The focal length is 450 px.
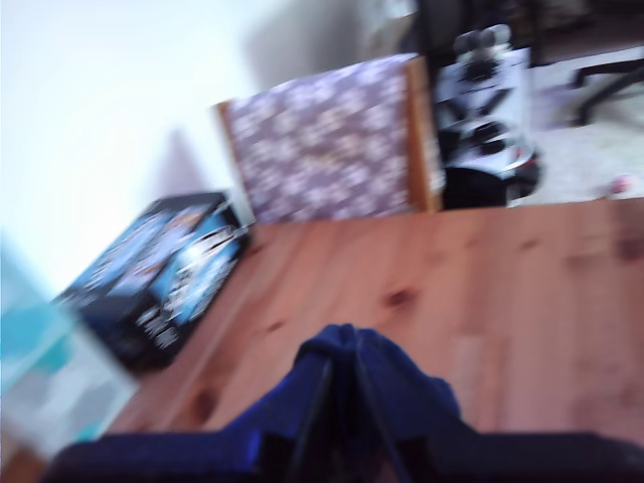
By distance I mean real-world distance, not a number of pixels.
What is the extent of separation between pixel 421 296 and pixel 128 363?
0.365 meters

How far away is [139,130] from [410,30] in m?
1.086

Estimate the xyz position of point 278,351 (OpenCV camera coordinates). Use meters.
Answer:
(-0.056, 0.116, 0.505)

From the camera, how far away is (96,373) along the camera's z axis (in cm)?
48.5

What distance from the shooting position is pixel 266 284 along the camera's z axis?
607 millimetres

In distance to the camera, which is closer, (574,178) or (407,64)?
(407,64)

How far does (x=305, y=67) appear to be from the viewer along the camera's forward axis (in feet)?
3.767

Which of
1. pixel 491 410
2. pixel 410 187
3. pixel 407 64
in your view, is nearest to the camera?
pixel 491 410

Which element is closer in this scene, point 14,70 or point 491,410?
point 491,410

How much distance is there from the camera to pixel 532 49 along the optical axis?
2974 mm

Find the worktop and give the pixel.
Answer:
[483,292]

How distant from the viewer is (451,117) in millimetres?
1537

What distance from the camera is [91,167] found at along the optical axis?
2.018ft

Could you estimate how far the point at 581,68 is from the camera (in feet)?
7.865

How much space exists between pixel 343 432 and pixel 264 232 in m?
0.614

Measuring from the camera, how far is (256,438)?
58mm

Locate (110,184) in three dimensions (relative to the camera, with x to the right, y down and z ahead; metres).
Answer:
(-0.306, -0.088, 0.641)

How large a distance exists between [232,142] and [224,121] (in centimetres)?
3.4
